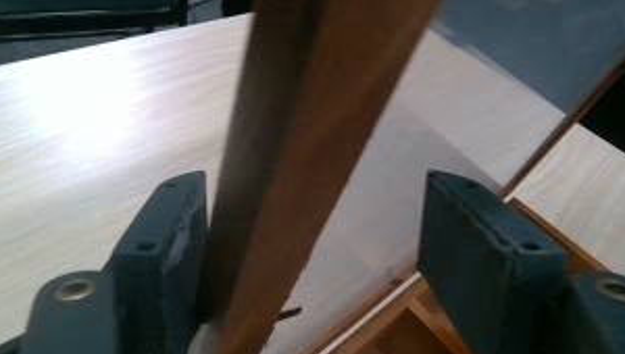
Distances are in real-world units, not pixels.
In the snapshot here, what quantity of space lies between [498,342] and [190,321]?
0.166 ft

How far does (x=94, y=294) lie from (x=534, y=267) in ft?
0.209

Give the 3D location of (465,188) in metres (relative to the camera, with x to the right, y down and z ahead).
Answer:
(0.030, 0.002, 0.091)

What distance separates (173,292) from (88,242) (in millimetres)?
225

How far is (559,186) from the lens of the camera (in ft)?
1.437

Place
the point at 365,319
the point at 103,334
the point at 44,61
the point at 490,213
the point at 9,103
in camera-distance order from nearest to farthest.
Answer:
the point at 103,334
the point at 490,213
the point at 365,319
the point at 9,103
the point at 44,61

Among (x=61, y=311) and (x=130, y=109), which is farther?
(x=130, y=109)

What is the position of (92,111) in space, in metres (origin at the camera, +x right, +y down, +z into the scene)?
(-0.172, -0.051, 0.339)

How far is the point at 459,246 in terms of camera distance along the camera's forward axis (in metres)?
0.085

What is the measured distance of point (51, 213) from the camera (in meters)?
0.269

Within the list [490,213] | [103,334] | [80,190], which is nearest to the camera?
[103,334]

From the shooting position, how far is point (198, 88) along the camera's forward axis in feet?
1.294

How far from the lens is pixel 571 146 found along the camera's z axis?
0.494m

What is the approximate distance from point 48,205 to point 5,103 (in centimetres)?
10.9

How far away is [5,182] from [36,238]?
51 mm

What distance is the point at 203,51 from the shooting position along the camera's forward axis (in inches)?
17.13

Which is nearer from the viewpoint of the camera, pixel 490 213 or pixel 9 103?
pixel 490 213

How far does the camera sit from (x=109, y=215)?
0.280 m

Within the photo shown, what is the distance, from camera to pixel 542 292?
7.2 cm

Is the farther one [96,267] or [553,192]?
[553,192]

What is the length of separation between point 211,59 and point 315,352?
12.37 inches

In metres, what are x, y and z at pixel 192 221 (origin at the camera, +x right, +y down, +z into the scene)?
(-0.022, 0.008, 0.079)

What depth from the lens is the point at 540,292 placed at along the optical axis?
72 millimetres
